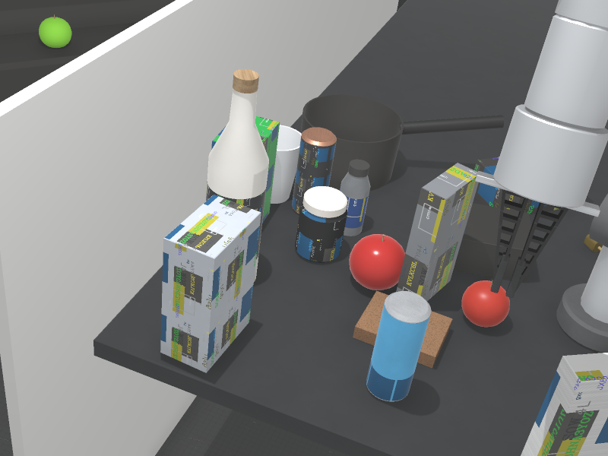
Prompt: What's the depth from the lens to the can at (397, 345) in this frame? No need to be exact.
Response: I'd say 36 inches.

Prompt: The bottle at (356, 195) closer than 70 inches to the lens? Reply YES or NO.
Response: YES

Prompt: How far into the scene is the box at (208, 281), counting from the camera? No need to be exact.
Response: Maybe 35 inches.

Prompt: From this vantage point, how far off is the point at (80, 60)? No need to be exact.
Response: The camera is 40 inches from the point at (80, 60).

